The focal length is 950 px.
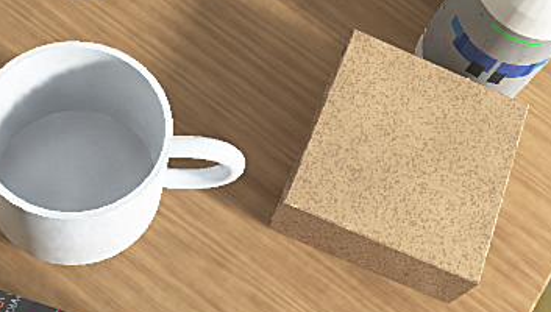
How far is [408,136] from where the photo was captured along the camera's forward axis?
0.484 m

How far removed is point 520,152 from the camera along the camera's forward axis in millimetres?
544

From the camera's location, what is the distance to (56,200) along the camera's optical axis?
0.486m

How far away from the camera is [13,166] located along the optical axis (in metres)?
0.488

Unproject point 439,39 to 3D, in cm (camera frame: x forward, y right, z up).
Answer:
(51.2, 8.9, 6.3)

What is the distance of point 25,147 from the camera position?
49.2cm

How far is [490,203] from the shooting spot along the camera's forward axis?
47.8 centimetres

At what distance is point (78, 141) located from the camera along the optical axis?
49.8 cm

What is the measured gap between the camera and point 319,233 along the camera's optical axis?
1.575ft

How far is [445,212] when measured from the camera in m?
0.472
